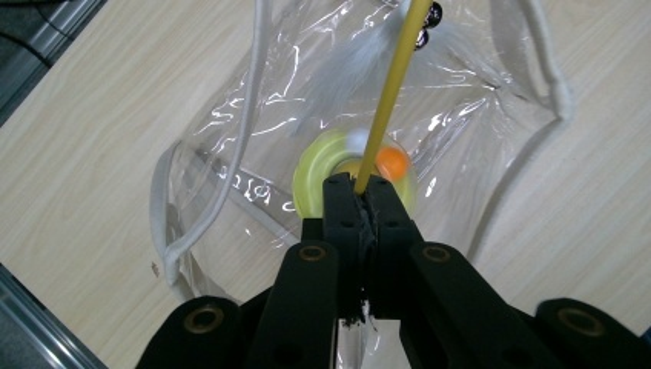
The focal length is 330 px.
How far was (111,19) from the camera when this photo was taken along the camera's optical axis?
1.082 feet

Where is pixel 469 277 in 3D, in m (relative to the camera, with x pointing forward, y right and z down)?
(0.065, 0.028, 0.018)

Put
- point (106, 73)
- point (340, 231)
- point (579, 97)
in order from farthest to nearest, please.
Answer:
point (106, 73) > point (579, 97) > point (340, 231)

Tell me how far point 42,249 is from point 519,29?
52.2 centimetres

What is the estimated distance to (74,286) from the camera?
1.122ft

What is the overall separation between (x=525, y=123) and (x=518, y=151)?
0.088 feet

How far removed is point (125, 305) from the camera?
0.340m

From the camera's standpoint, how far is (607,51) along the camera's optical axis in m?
0.307

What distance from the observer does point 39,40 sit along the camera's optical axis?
0.986m

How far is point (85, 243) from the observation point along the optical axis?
1.116 feet

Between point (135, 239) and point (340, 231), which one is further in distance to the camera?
point (135, 239)

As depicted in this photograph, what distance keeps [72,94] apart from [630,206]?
21.76 inches

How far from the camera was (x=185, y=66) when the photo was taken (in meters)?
0.327

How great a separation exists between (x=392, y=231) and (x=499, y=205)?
274 mm

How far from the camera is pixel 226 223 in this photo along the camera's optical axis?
1.085 feet

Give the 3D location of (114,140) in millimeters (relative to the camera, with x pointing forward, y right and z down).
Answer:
(334, -213, -45)

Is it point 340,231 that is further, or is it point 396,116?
point 396,116

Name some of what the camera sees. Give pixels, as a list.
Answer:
- yellow dish (315, 177)
- clear bag (229, 139)
- yellow stick (396, 85)
